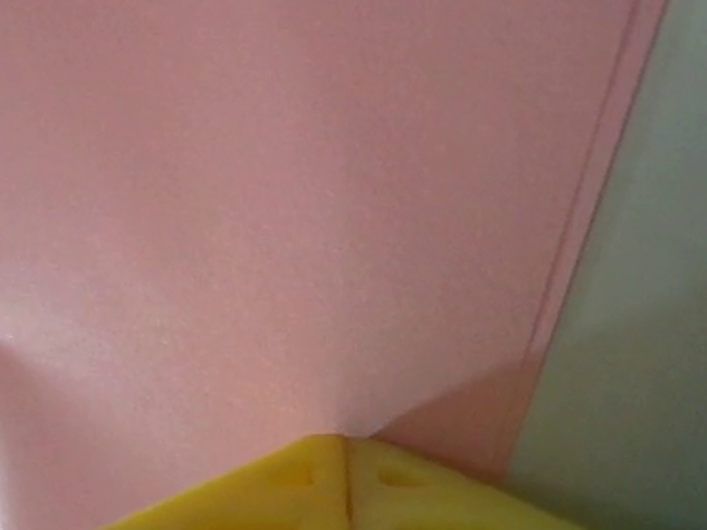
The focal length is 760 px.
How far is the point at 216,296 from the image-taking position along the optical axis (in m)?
0.097

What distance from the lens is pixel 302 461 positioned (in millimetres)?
85

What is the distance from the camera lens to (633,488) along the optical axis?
74 millimetres

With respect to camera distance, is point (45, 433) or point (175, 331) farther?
point (45, 433)

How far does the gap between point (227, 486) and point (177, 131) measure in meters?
0.041

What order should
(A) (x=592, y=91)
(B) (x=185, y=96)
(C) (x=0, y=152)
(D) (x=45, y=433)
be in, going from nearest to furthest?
(A) (x=592, y=91) < (B) (x=185, y=96) < (C) (x=0, y=152) < (D) (x=45, y=433)

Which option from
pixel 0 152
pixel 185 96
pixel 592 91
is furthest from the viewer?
pixel 0 152

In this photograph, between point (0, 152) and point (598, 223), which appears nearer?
point (598, 223)

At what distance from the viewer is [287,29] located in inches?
2.95

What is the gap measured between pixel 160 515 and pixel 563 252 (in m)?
0.045

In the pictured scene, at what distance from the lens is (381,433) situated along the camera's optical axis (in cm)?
9.0

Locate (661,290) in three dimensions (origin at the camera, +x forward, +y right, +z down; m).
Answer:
(0.064, 0.026, 0.002)

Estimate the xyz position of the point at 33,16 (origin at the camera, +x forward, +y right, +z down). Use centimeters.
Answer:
(9.7, -4.3, -3.3)

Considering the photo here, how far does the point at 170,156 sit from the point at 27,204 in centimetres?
3.6

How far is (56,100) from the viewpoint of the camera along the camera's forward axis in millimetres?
101

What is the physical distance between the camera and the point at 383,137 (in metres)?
0.074

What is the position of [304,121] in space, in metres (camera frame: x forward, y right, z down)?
(0.079, -0.005, -0.015)

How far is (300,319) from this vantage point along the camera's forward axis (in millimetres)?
90

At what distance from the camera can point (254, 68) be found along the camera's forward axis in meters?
0.079

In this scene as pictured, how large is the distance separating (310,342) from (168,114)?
0.106 feet

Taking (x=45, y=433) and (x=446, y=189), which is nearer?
(x=446, y=189)

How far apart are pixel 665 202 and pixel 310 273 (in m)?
0.040

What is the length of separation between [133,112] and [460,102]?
0.148 feet
